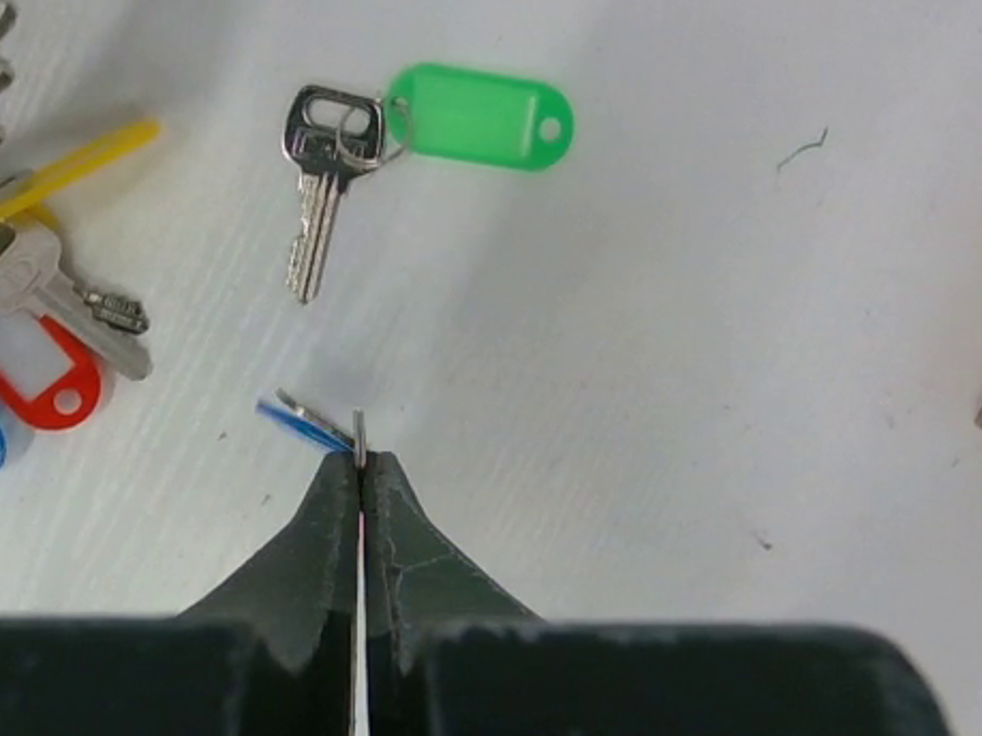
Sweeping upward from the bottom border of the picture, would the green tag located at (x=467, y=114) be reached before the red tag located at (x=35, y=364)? no
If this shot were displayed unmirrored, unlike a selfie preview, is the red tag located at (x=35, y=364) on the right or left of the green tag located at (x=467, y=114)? left
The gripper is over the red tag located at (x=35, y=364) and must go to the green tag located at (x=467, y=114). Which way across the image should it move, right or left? right
